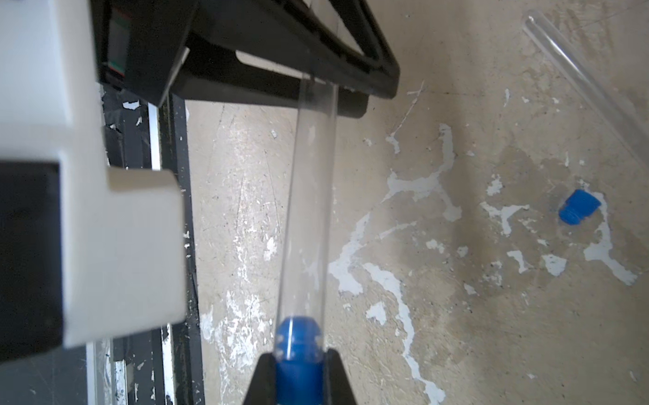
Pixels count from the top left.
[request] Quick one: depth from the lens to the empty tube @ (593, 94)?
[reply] approximately 9.6 in
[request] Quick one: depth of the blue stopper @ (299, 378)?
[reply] approximately 3.3 in
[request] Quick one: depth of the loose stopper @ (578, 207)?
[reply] approximately 9.1 in
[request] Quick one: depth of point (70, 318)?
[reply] approximately 1.9 in
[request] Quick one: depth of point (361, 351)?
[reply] approximately 9.9 in
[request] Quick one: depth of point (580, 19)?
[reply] approximately 9.8 in
